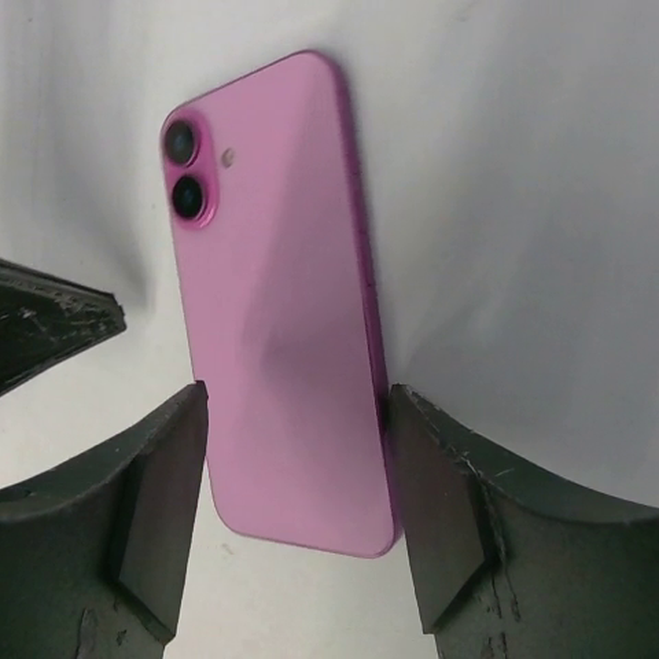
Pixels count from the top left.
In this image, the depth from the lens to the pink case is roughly 165 mm.
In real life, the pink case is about 148 mm long.
